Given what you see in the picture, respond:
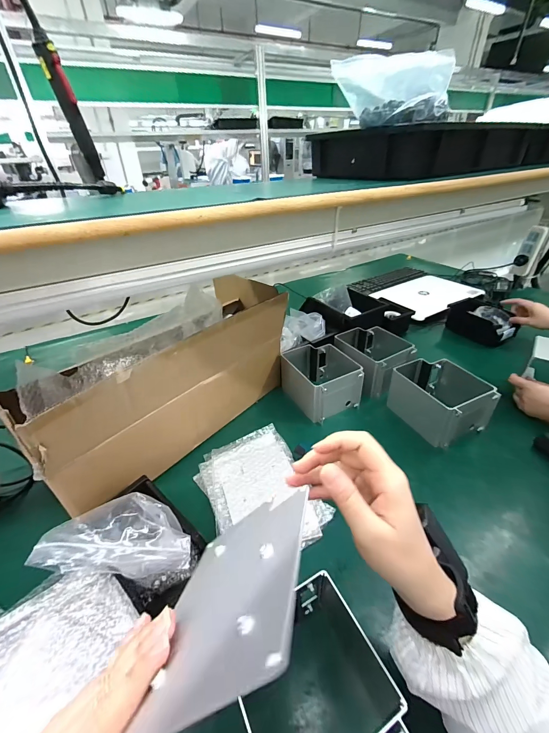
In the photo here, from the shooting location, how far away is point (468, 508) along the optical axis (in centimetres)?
50.6

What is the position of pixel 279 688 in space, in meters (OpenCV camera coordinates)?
(0.006, 0.373, 0.357)

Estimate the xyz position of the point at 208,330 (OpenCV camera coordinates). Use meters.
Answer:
(-0.110, -0.061, 0.513)

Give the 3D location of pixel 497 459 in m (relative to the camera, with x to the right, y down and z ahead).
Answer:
(0.423, 0.177, 0.585)

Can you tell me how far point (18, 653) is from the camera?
0.364 m

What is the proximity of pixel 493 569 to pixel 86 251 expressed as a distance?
69.0 cm

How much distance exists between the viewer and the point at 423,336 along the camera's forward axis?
99.2 cm

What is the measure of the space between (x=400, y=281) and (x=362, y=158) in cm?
78.3

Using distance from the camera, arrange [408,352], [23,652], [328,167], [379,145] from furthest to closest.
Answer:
[408,352]
[328,167]
[379,145]
[23,652]

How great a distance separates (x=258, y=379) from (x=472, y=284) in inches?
42.82

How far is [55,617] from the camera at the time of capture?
0.389 metres

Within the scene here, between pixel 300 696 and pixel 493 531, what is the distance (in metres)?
0.352

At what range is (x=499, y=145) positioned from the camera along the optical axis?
0.617 metres

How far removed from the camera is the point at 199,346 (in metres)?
0.507

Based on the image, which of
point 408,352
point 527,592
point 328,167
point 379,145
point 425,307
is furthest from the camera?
point 425,307

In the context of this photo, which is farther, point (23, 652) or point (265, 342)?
point (265, 342)

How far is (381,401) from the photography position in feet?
2.380

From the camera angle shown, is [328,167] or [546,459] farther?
[328,167]

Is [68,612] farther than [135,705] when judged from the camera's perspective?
Yes

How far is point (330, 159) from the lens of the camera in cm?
62.9

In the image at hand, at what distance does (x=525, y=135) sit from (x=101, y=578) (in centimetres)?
109.6

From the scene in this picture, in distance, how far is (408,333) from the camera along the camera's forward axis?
0.989 meters

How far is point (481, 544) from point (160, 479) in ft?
1.745
